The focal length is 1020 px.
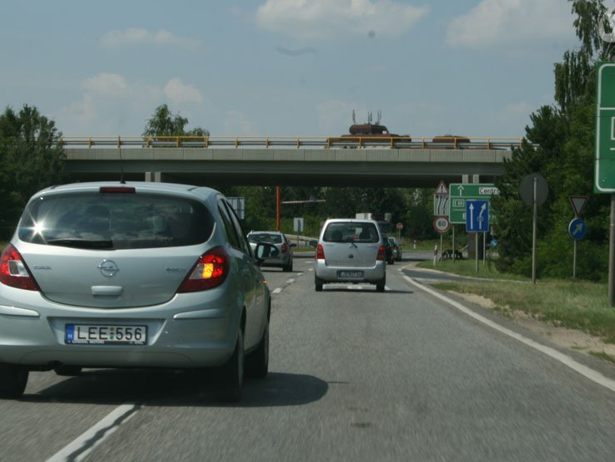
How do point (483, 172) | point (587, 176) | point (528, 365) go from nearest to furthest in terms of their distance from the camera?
1. point (528, 365)
2. point (587, 176)
3. point (483, 172)

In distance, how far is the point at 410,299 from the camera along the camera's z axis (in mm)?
21241

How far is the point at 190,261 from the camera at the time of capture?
7.31m

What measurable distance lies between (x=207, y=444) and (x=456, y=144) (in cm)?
5446

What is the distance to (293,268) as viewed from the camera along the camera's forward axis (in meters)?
43.6

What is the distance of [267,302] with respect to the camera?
31.5 ft

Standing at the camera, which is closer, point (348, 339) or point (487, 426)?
point (487, 426)

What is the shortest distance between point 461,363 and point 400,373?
103cm

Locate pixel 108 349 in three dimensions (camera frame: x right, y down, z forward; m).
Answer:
(-1.38, 0.82, 7.14)

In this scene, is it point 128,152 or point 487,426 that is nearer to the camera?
point 487,426

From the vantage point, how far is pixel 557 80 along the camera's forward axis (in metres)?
51.7

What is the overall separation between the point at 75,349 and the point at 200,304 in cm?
92

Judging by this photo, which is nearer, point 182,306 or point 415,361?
point 182,306

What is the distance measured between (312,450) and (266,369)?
3.18m

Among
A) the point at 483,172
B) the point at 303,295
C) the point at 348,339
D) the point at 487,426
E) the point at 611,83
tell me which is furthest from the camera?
the point at 483,172

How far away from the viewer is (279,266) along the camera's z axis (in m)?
39.3

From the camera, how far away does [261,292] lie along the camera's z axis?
29.8ft

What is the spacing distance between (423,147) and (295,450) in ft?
178

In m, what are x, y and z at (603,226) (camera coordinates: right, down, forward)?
(10.73, -0.15, 36.46)

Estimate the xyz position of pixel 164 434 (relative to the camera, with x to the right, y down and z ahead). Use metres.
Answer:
(-0.88, 1.26, 6.34)

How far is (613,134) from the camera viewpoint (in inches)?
685

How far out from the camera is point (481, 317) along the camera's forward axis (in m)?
16.4

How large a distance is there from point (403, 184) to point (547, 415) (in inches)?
2366
